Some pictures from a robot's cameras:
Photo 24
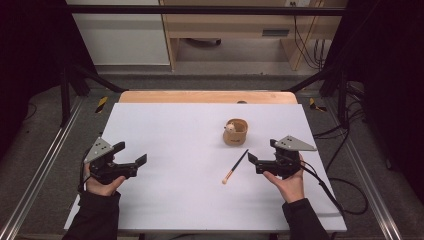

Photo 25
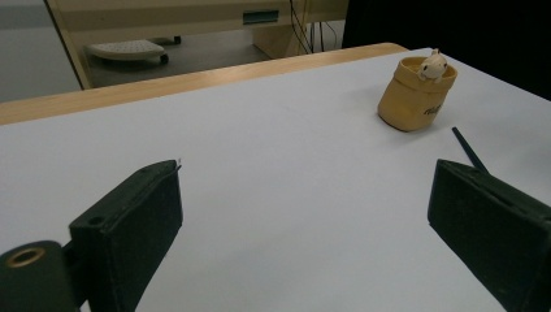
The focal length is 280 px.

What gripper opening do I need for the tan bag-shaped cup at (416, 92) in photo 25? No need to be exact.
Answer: The tan bag-shaped cup at (416, 92) in photo 25 measures 0.07 meters across.
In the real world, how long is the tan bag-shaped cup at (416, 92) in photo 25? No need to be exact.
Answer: The longest side of the tan bag-shaped cup at (416, 92) in photo 25 is approximately 0.10 meters.
